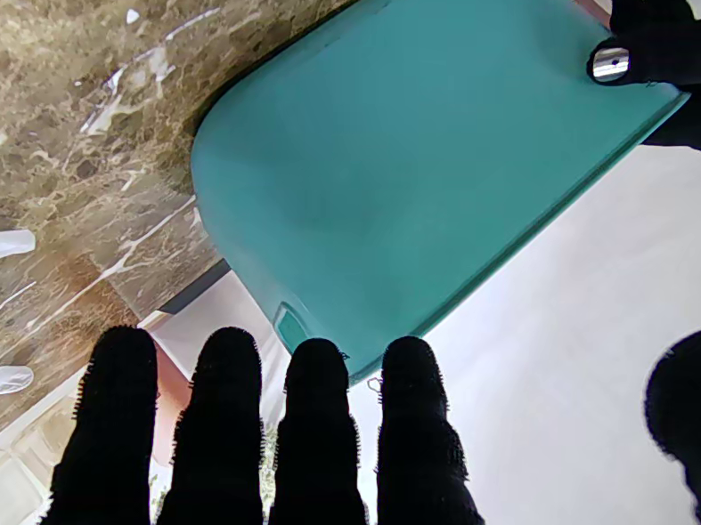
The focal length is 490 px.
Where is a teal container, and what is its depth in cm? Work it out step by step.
Location: (410, 140)
Endpoints: (314, 30), (514, 253)
Size in the image = √((514 − 314)² + (253 − 30)²) = 300 px
Actual size ≈ 13.9 cm
Depth = focal length × actual size ÷ size in the image = 490 × 13.9 ÷ 300 = 22.7 cm
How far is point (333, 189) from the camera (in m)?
0.21
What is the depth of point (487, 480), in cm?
57.9
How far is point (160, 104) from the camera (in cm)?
20.7
